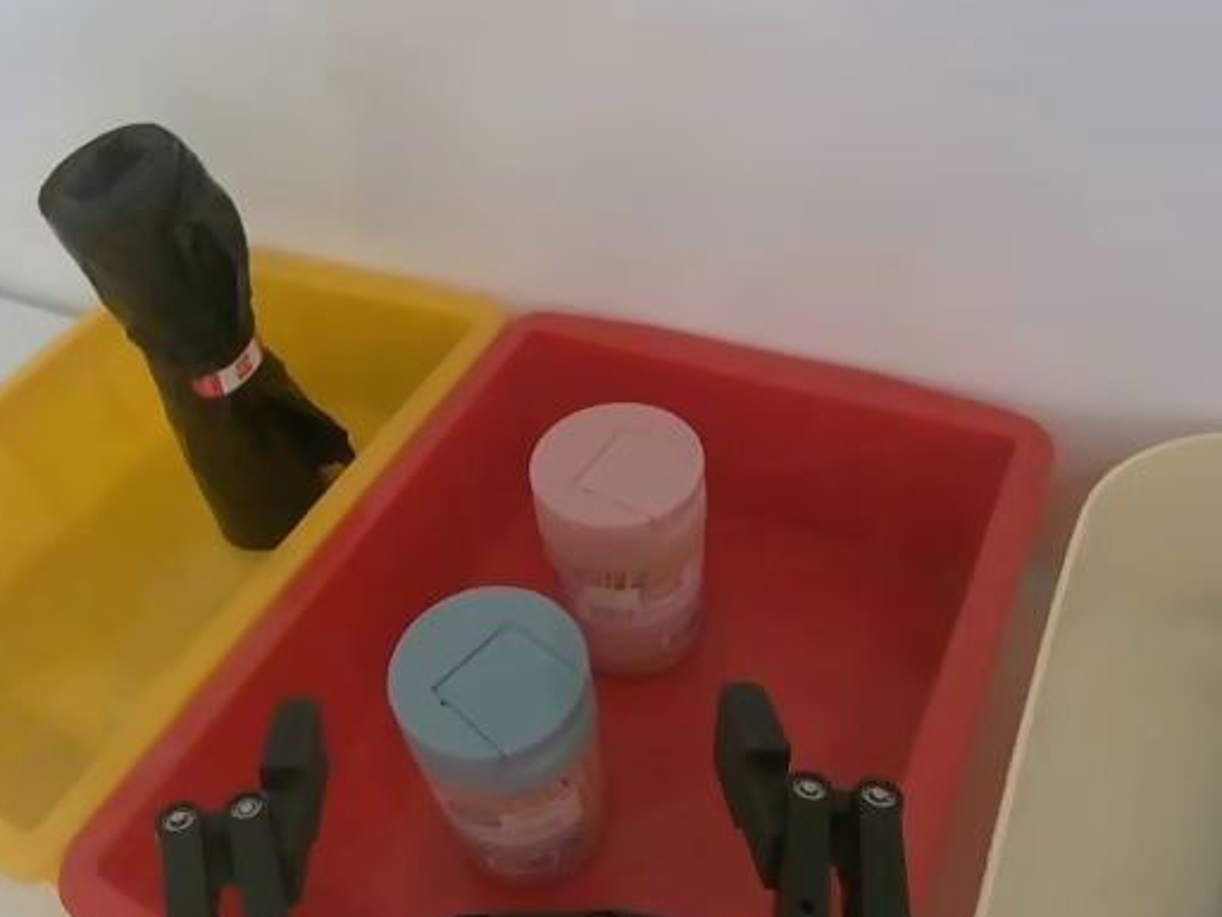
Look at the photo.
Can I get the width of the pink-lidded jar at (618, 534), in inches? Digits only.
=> 1.8
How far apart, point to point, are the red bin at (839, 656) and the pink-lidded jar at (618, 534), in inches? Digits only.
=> 4.0
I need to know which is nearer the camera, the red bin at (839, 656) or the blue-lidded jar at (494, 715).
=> blue-lidded jar
